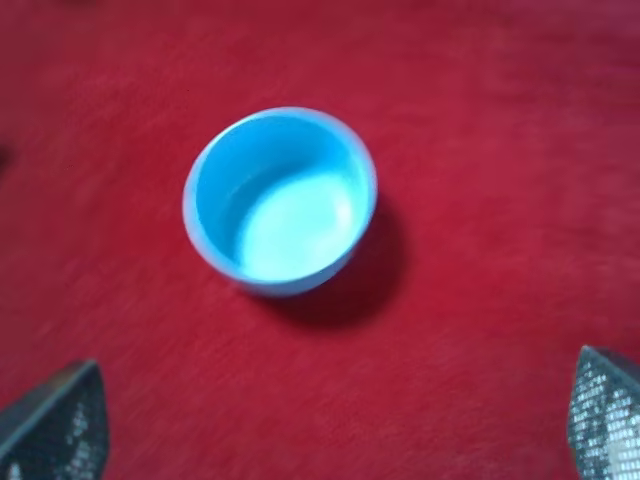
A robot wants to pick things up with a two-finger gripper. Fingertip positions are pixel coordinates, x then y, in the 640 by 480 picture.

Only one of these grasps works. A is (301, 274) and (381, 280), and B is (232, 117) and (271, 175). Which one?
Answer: B

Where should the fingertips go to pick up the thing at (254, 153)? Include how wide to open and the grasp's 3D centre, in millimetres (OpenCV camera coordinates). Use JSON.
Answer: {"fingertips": [[302, 217], [380, 217]], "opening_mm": 51, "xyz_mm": [15, -17, 391]}

